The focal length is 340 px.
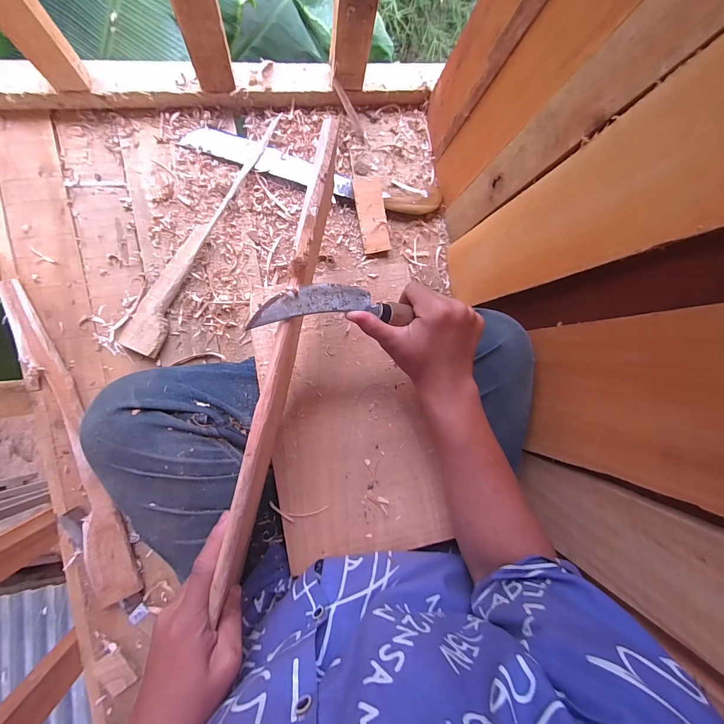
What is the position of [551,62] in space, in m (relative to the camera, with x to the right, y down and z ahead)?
(0.194, -0.306, 0.351)

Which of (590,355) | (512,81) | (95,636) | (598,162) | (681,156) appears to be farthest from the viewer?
(95,636)

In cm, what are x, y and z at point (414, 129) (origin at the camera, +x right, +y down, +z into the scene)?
(9.4, -42.0, 62.0)

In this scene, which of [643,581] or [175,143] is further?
[175,143]

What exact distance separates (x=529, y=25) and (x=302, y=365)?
0.438m

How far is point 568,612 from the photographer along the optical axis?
258mm

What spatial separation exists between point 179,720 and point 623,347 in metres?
0.471

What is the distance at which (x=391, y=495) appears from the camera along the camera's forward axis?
390 millimetres

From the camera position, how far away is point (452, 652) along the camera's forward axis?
0.237 m

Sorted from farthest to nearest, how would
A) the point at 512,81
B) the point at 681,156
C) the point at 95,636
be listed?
the point at 95,636 → the point at 512,81 → the point at 681,156

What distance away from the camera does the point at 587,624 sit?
246 millimetres

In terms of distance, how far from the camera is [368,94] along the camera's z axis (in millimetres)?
580

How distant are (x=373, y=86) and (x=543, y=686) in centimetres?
75.4

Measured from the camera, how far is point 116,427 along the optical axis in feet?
1.065

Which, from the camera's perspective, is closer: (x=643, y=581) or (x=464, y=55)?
(x=643, y=581)

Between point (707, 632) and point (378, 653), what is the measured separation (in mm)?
285

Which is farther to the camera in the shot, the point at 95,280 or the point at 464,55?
the point at 95,280

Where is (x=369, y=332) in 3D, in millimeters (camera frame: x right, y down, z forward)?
(7, -26, 304)

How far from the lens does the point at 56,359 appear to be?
515mm

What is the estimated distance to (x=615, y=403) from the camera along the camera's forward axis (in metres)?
0.343

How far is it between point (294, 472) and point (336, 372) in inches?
4.79

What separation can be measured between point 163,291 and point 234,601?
1.449ft

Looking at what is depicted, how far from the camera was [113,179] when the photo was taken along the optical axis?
0.540 metres
